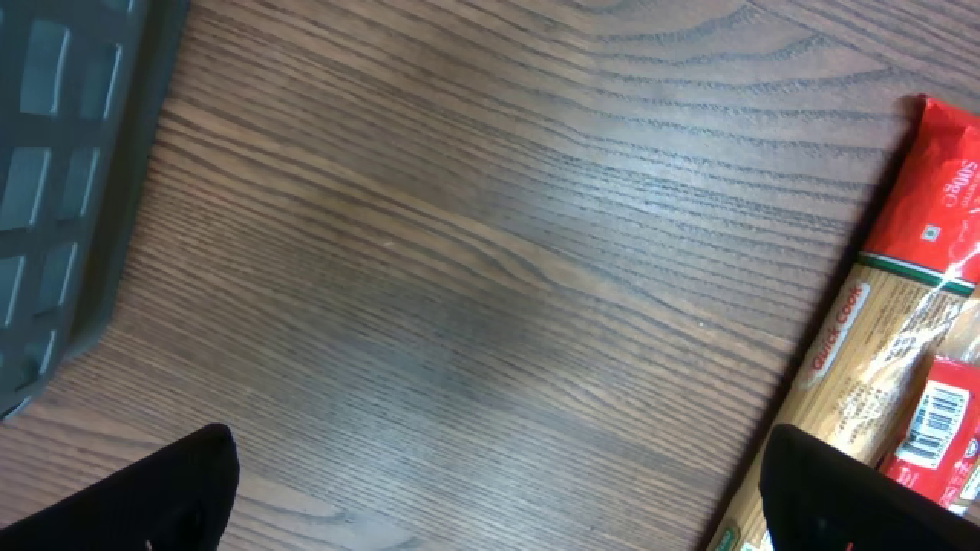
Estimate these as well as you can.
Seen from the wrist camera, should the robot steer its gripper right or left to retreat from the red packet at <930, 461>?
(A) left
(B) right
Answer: (A)
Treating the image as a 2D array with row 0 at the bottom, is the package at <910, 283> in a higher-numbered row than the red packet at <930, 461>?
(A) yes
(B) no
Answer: (A)
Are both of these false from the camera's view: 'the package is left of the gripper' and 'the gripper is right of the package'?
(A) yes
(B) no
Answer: (A)
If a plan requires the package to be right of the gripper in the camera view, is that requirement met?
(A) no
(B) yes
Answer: (B)
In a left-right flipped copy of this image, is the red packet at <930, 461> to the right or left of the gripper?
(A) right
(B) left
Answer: (B)
